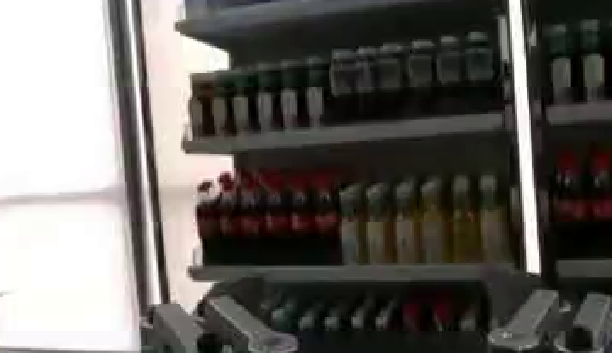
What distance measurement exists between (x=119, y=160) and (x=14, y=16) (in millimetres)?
852

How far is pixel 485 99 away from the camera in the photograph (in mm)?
1369

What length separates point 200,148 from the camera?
5.366 ft

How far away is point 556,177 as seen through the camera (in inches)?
48.88

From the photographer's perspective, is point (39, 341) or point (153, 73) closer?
point (153, 73)

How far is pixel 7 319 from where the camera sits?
9.361 ft

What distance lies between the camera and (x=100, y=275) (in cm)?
261.2

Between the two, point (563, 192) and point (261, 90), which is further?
point (261, 90)

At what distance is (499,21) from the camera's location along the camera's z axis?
116.9 cm

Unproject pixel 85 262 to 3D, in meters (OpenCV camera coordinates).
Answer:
(-0.983, 0.383, 2.638)

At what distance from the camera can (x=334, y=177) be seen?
1544 mm

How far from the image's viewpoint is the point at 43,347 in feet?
9.130

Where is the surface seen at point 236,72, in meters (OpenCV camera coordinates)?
(-0.192, -0.295, 1.608)

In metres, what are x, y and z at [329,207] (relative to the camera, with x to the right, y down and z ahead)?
(0.065, 0.081, 1.481)

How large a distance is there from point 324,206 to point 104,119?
55.92 inches

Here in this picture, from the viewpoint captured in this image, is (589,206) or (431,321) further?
(431,321)

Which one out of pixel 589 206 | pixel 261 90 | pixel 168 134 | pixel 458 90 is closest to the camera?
pixel 589 206

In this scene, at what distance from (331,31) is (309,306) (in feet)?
2.615

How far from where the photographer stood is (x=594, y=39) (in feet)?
4.069

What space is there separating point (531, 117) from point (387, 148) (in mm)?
614

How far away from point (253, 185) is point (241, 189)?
39 millimetres

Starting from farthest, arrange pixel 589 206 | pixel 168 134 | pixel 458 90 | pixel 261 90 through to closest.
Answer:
pixel 168 134 > pixel 261 90 > pixel 458 90 > pixel 589 206

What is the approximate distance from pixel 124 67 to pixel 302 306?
1368 millimetres
